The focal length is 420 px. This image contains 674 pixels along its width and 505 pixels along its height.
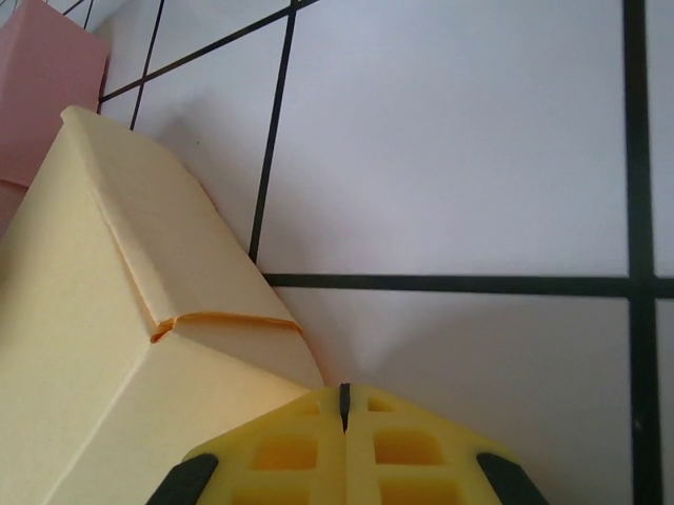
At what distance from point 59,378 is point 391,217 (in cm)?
8.7

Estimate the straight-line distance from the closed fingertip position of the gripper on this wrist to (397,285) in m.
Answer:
0.031

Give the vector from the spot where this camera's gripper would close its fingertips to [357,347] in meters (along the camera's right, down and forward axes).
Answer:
(0.003, -0.012, 0.010)

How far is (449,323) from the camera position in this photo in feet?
0.299

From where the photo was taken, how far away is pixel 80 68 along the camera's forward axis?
0.221 m

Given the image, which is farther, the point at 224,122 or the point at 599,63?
the point at 224,122

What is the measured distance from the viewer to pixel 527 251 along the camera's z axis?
0.085 m

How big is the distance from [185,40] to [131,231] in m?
0.138

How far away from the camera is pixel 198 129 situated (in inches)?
6.59

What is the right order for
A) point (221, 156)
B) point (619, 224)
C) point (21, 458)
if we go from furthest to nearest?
point (221, 156), point (21, 458), point (619, 224)

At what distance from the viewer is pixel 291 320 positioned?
0.107 m

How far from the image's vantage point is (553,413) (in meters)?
0.076

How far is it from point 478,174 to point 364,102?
0.043m

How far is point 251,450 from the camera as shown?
65 mm

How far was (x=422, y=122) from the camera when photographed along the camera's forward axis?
107mm

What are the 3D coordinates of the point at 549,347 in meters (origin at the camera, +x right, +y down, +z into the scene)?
(0.041, 0.017, 0.079)

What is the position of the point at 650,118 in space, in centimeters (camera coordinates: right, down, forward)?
(6.0, -2.6, 7.8)

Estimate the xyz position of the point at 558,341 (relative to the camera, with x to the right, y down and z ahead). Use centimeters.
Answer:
(4.2, 1.6, 7.8)

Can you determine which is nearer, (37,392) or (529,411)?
(529,411)

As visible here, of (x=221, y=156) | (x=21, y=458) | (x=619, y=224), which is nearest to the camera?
(x=619, y=224)

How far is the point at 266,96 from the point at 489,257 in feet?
0.325

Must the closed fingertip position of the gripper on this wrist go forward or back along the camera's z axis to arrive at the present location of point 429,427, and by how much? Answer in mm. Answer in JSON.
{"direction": "back", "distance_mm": 23}

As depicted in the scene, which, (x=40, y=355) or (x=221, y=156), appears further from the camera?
(x=221, y=156)

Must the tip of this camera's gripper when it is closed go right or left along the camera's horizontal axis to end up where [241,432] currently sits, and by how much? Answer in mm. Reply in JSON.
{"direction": "left", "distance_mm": 18}

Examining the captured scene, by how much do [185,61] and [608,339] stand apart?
0.193 meters

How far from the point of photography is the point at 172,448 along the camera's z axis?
86 mm
